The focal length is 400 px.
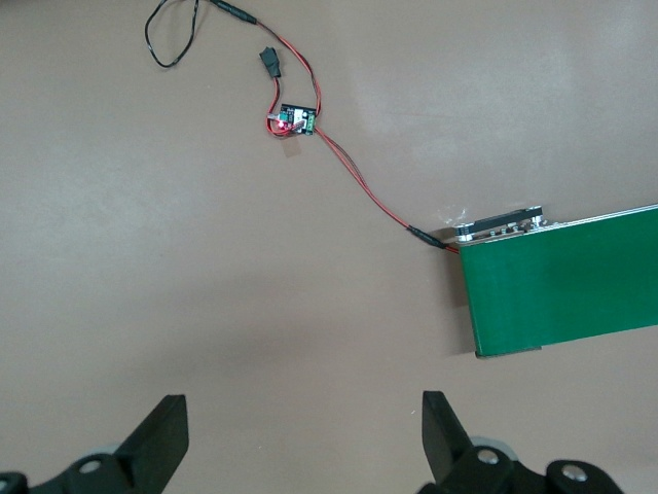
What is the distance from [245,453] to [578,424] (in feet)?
1.69

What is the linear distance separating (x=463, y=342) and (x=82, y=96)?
65.5 centimetres

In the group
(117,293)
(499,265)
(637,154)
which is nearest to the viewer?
(499,265)

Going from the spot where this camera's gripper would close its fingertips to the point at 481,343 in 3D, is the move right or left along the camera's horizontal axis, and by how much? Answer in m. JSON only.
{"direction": "right", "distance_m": 0.205}

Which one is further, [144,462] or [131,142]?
[131,142]

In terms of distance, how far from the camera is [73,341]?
62.0cm

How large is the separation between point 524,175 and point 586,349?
27.3cm

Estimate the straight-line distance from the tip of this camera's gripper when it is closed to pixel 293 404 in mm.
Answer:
488

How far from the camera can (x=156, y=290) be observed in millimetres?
601

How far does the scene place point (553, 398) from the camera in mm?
594

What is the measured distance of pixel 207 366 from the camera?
61.5cm

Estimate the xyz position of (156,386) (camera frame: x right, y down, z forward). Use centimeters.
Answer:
(-27.6, 21.2, 62.4)

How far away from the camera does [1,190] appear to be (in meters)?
0.59

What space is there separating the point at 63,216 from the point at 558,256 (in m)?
0.69

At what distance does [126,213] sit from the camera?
0.59 metres

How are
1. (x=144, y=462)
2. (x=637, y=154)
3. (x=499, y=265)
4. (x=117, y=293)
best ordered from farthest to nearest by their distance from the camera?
(x=117, y=293), (x=637, y=154), (x=499, y=265), (x=144, y=462)

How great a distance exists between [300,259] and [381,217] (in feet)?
0.43

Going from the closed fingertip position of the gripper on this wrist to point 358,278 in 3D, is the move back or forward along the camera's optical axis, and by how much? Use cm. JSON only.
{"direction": "forward", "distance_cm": 41.9}

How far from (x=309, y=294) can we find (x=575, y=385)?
1.371ft

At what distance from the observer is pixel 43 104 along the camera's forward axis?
56.7cm

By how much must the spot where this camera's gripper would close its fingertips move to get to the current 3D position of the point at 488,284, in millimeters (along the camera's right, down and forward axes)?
(210, -20, 341)

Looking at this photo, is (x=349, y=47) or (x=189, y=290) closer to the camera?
(x=349, y=47)

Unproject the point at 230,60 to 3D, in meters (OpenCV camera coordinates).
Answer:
(-0.140, -0.264, 0.547)

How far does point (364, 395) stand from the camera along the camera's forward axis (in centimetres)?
60.8

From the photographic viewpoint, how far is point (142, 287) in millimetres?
602

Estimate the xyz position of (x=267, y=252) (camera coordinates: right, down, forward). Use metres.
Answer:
(-0.094, 0.002, 0.584)

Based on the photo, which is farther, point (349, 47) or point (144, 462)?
point (349, 47)
